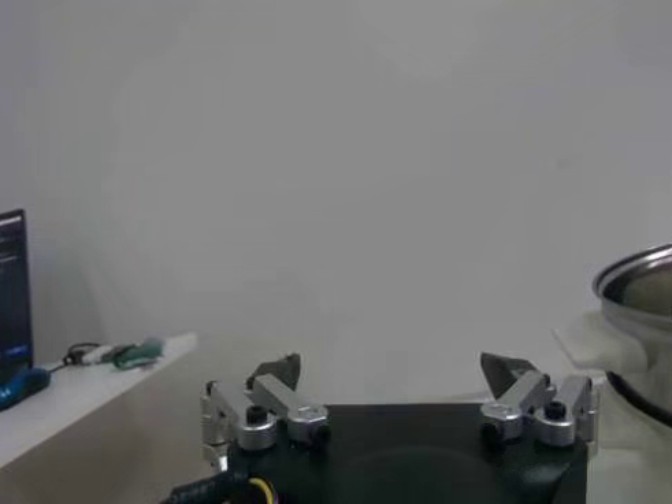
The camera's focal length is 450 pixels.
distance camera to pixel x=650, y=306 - 15.6 inches
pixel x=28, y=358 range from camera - 26.5 inches
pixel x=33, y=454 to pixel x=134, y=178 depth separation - 4.7 inches
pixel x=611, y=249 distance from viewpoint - 24.3 inches
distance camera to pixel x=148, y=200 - 29.0 inches
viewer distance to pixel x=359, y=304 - 27.6 inches
